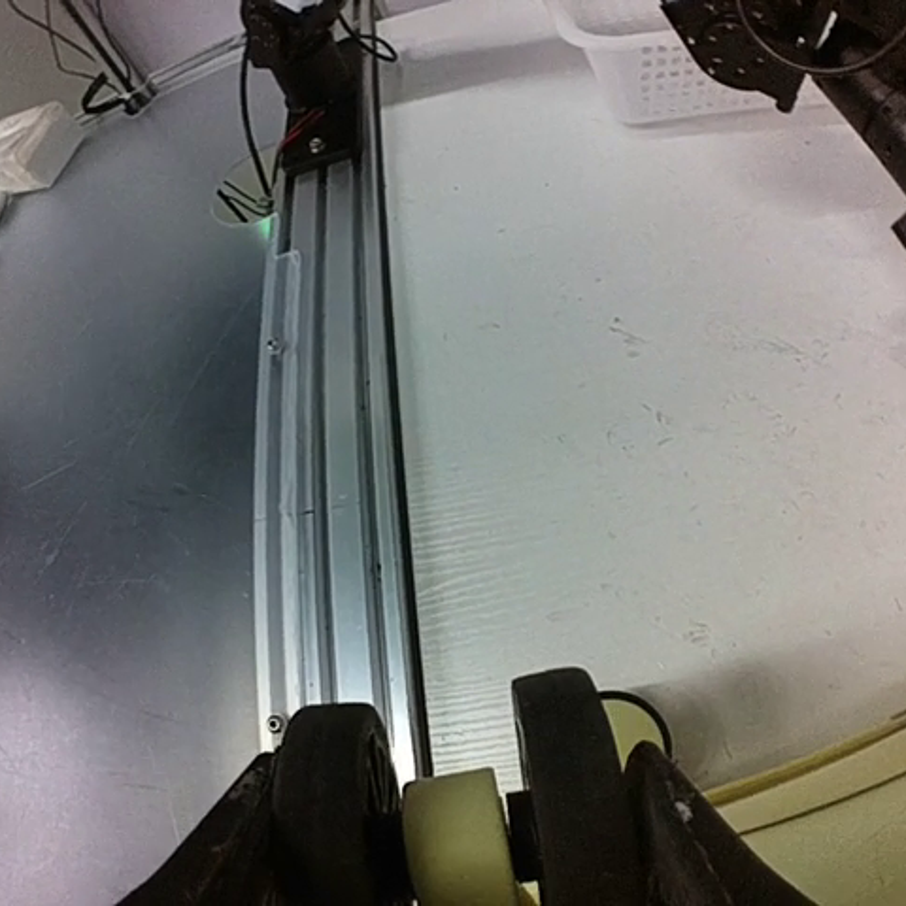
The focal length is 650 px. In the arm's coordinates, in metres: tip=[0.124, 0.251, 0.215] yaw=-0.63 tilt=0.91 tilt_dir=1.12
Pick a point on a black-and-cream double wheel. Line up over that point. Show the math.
Black-and-cream double wheel: at (565, 765)
Going straight down, the gripper lands at: (457, 779)
Error right in the image ≈ 0.018 m
Error up in the image ≈ 0.002 m
Image right, in the arm's axes = (cos(yaw), sin(yaw)) = (cos(-0.63), sin(-0.63)) = (0.808, -0.589)
Image up, in the arm's axes = (-sin(yaw), cos(yaw)) = (0.589, 0.808)
Move = error right × image right + error up × image up = 0.018 × (0.808, -0.589) + 0.002 × (0.589, 0.808) = (0.016, -0.009) m
New position = tip + move = (0.124, 0.251) + (0.016, -0.009) = (0.140, 0.242) m
Distance to move = √(0.016² + (-0.009)²) = 0.018 m
Already lined up (within 0.02 m)? 0.018 < 0.02, so yes
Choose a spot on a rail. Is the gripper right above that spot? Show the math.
Rail: at (325, 433)
Going straight down, the gripper lands at: (457, 779)
Error right in the image ≈ -0.131 m
Error up in the image ≈ 0.185 m
Image right, in the arm's axes = (cos(yaw), sin(yaw)) = (cos(-0.63), sin(-0.63)) = (0.808, -0.589)
Image up, in the arm's axes = (-sin(yaw), cos(yaw)) = (0.589, 0.808)
Move = error right × image right + error up × image up = -0.131 × (0.808, -0.589) + 0.185 × (0.589, 0.808) = (0.003, 0.227) m
New position = tip + move = (0.124, 0.251) + (0.003, 0.227) = (0.127, 0.478) m
Distance to move = √(0.003² + 0.227²) = 0.227 m
Lined up (within 0.02 m)? 0.227 ≥ 0.02, so no
